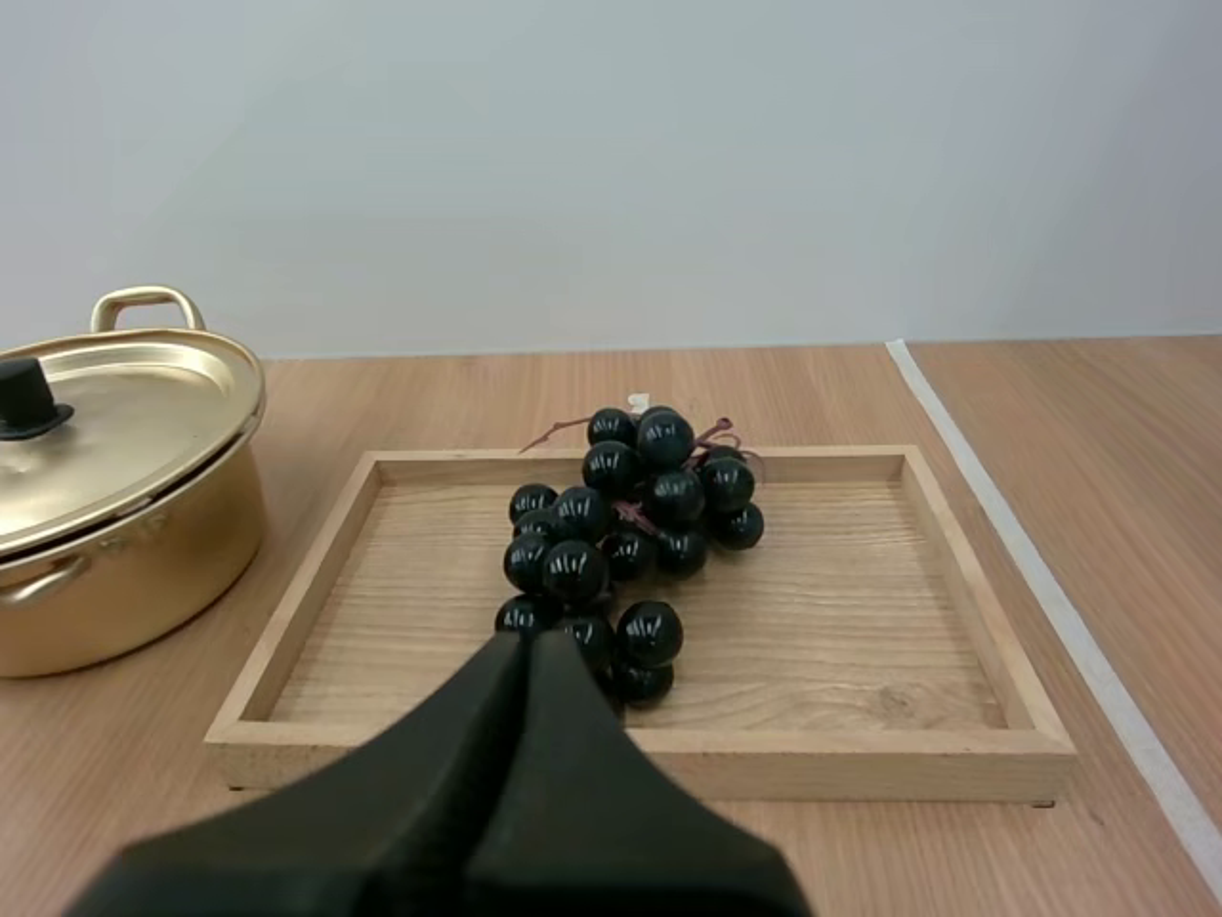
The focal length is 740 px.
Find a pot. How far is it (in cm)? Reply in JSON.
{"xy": [128, 478], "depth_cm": 26.1}
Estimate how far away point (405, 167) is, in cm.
41.7
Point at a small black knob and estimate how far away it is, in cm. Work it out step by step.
Pixel: (31, 411)
Opposite edges: (37, 360), (37, 434)
Size in the image = 434 - 360 = 74 px
True size ≈ 2.8 cm
Depth = focal length × true size / size in the image = 740 × 2.8 / 74 = 28.0 cm
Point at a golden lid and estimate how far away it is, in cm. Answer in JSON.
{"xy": [149, 402], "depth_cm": 30.4}
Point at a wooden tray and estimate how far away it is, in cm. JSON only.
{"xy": [854, 667], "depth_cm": 25.5}
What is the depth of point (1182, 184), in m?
0.41
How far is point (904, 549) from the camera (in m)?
0.30
